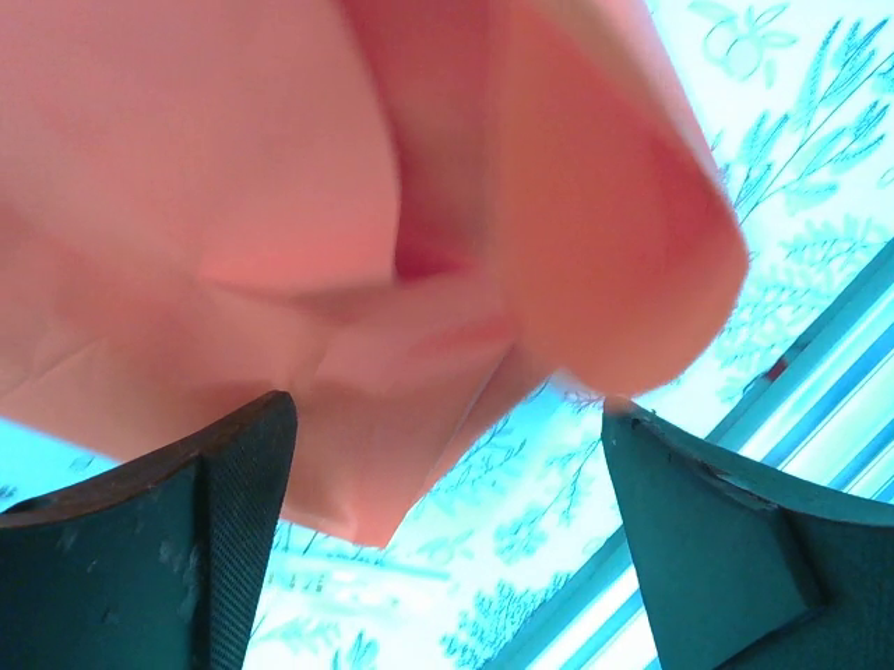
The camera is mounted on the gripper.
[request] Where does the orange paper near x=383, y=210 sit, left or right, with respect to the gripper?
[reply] left
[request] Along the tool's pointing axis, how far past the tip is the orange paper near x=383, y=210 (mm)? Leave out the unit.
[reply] 34
